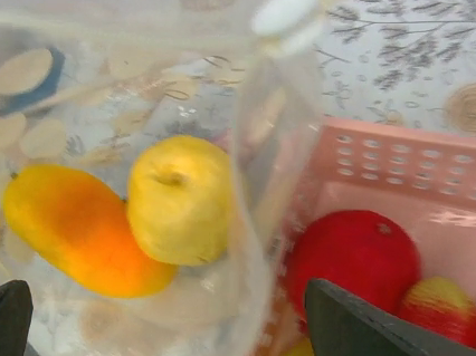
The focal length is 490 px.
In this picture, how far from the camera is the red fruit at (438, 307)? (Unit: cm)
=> 21.9 centimetres
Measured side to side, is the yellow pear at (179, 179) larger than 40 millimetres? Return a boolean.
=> true
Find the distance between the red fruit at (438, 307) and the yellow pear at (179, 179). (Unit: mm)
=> 137 millimetres
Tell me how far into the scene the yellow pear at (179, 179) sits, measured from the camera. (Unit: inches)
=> 9.9 inches
